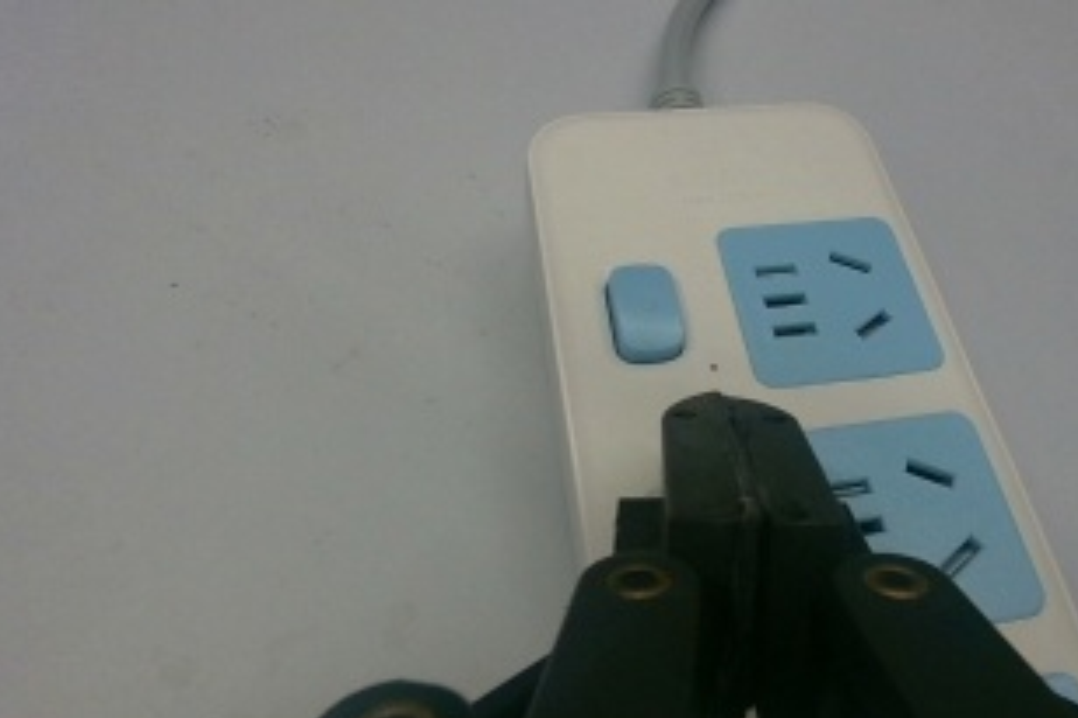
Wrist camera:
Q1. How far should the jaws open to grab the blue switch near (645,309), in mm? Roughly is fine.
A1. 12

